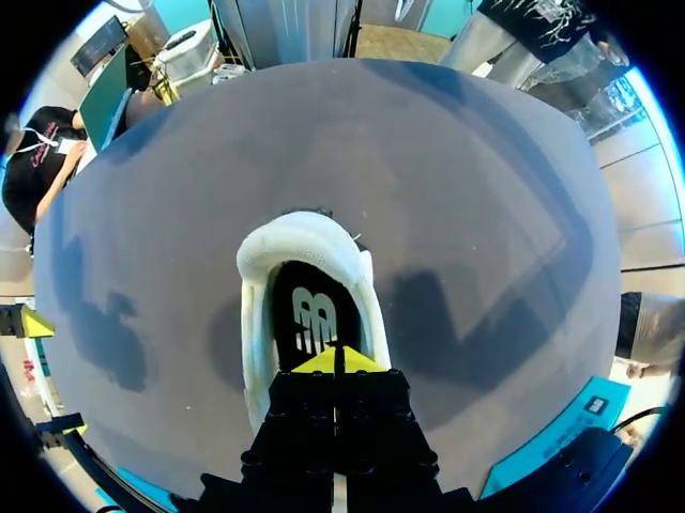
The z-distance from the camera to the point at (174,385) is 0.173 m.
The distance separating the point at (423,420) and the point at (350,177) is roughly 0.261 m.
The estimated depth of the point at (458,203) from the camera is 0.206 m.
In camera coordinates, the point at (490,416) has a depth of 0.190 m.
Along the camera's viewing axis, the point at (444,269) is 0.199 m out.
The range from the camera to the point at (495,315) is 0.199 m.
